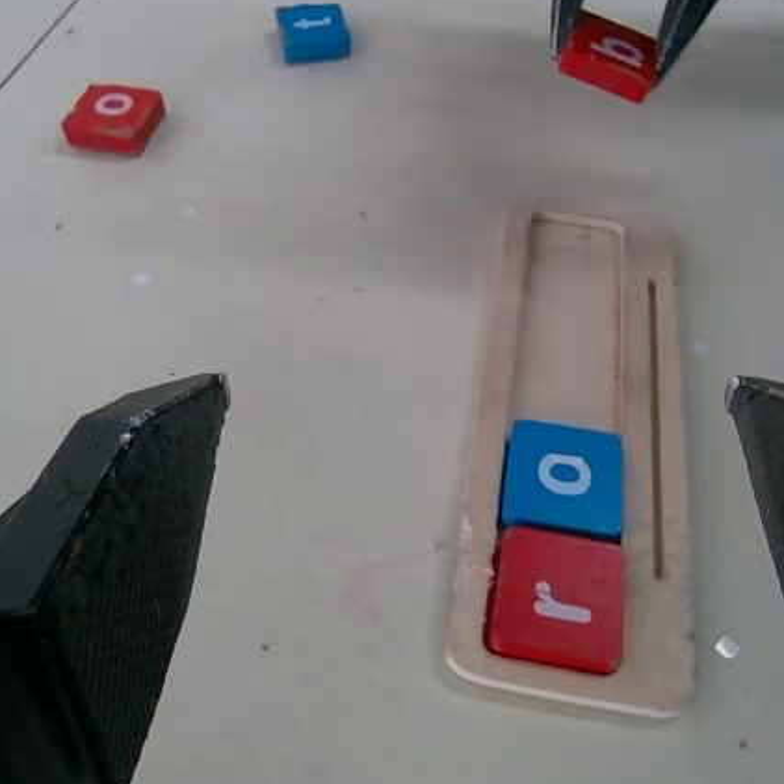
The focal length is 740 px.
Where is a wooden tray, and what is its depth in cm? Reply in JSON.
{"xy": [584, 346], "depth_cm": 22.8}
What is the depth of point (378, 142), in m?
0.29
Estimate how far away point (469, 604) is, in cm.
17.8
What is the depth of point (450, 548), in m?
0.19
